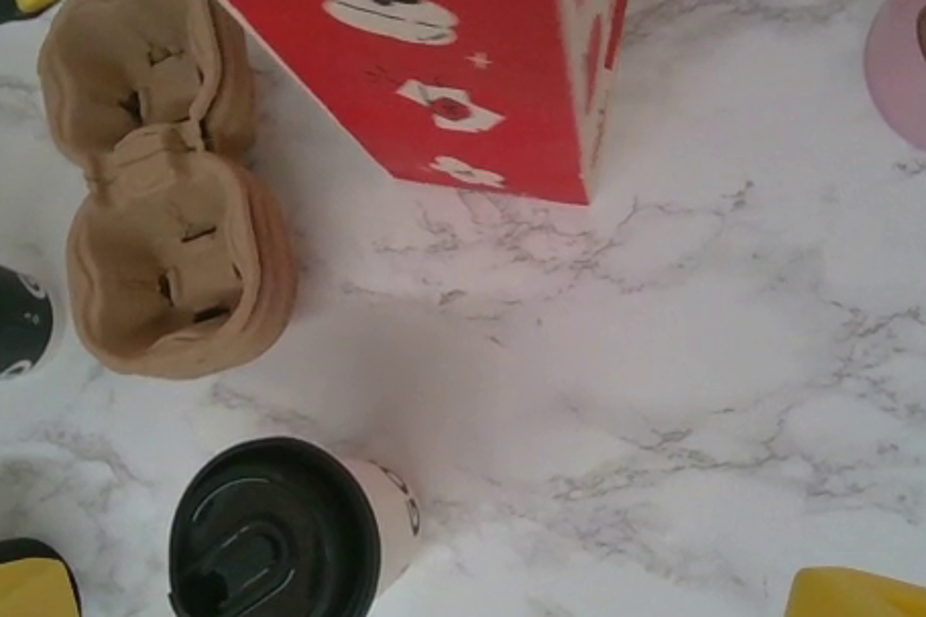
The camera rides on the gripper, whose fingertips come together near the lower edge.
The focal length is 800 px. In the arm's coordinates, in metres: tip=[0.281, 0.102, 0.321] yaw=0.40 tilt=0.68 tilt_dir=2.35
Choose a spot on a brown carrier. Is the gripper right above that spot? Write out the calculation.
Brown carrier: pixel (161, 176)
Going straight down, the gripper lands at: (617, 492)
Error right in the picture ≈ -0.210 m
Error up in the picture ≈ 0.152 m
Picture right, in the arm's axes = (cos(yaw), sin(yaw)) = (cos(0.40), sin(0.40)) = (0.921, 0.389)
Picture up, in the arm's axes = (-sin(yaw), cos(yaw)) = (-0.389, 0.921)
Move = error right * picture right + error up * picture up = -0.210 * (0.921, 0.389) + 0.152 * (-0.389, 0.921) = (-0.253, 0.058) m
Goal = tip + move = (0.281, 0.102) + (-0.253, 0.058) = (0.028, 0.160) m
Length of the move = sqrt((-0.253)^2 + 0.058^2) = 0.260 m
Lined up (within 0.02 m)? 0.260 >= 0.02, so no
